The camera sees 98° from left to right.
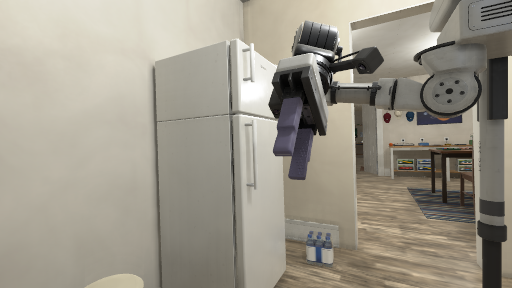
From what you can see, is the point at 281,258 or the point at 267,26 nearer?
the point at 281,258

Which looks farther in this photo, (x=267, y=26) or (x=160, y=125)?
(x=267, y=26)

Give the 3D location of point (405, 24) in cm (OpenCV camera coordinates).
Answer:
(195.2, -156.0, 293.0)

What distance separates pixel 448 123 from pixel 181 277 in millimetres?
6234

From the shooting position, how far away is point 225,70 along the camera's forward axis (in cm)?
112.0

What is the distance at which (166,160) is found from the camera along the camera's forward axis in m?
1.33

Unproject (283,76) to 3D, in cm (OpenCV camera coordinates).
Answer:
(3.4, -8.3, 27.5)

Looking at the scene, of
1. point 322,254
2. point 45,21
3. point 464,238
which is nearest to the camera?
point 45,21

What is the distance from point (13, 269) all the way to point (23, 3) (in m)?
1.02

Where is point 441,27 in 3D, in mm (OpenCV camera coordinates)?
(527, -331, 638)

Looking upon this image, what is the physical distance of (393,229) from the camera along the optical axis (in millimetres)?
2309

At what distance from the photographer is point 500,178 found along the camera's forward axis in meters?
0.60

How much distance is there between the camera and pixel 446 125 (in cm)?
511.3

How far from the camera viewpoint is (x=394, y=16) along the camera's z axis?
181.0 cm

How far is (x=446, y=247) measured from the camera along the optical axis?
1.90 m

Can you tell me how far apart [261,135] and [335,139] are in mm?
951

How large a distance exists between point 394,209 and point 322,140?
179.4cm

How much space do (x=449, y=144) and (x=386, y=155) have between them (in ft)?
4.11

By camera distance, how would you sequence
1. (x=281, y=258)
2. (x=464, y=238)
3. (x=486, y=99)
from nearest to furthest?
(x=486, y=99), (x=281, y=258), (x=464, y=238)

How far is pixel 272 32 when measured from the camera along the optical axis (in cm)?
222.3

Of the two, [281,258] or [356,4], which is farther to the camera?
[356,4]

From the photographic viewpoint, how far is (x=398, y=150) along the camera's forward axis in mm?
5557

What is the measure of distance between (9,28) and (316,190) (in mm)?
2090
